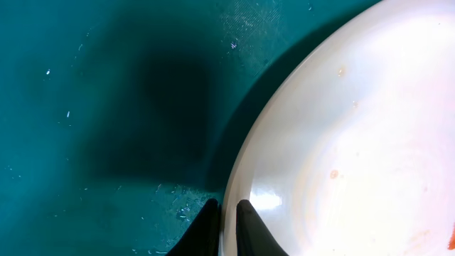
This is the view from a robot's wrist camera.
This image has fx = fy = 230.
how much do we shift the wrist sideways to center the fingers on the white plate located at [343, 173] About 0.05 m to the right, I think.
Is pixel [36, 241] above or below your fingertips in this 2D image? In the 2D image, pixel [36, 241] is below the fingertips.
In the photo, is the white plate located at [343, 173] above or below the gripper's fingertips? The white plate located at [343, 173] appears above the gripper's fingertips in the photo.
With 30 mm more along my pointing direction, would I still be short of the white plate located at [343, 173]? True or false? false
